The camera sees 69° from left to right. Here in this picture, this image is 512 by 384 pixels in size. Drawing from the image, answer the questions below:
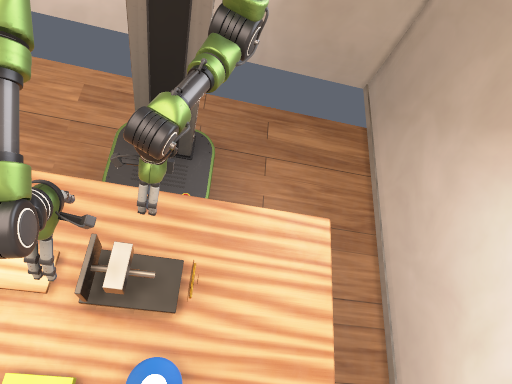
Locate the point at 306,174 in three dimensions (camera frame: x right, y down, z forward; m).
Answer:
(0.302, -0.105, 2.210)

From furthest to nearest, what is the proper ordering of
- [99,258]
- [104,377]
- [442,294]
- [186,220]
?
1. [442,294]
2. [186,220]
3. [99,258]
4. [104,377]

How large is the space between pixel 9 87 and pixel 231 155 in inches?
67.02

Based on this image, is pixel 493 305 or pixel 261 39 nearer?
pixel 493 305

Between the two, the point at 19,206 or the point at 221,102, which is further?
the point at 221,102

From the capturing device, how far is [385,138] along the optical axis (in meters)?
2.244

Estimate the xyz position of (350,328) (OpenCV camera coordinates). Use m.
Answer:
(0.476, 0.688, 1.860)

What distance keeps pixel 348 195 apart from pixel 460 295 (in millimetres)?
889

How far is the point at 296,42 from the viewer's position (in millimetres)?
2337

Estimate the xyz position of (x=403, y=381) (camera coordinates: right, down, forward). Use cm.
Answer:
(68.1, 87.5, 170.5)

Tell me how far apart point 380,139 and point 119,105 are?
1579 mm

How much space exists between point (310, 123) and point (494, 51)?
1095mm

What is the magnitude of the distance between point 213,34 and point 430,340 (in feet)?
4.931

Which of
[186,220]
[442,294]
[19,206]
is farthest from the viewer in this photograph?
[442,294]

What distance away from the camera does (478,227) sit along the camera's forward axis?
1.424 m

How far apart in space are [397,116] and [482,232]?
0.956m

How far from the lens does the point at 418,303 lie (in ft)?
5.555

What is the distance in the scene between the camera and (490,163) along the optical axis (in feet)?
4.656

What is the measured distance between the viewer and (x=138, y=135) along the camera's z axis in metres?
0.632

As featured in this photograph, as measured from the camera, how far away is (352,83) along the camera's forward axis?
261.6 cm

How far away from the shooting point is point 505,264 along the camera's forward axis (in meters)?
1.280

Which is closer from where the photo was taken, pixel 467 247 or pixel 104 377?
pixel 104 377

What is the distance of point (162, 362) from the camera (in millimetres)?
687
